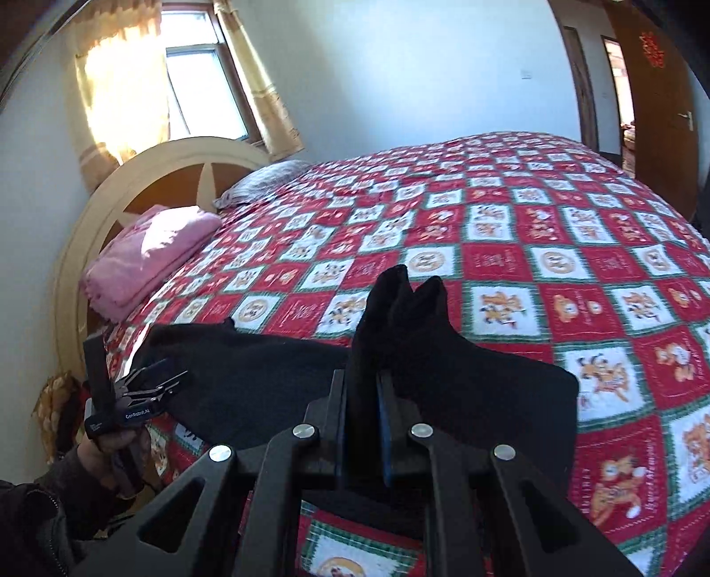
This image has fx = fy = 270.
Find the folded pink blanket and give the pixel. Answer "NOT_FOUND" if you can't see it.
<146, 257>
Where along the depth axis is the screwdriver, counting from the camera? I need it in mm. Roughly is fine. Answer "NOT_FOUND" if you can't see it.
NOT_FOUND
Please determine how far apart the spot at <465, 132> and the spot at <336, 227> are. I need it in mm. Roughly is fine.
2026mm
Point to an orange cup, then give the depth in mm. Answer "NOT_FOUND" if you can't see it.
NOT_FOUND
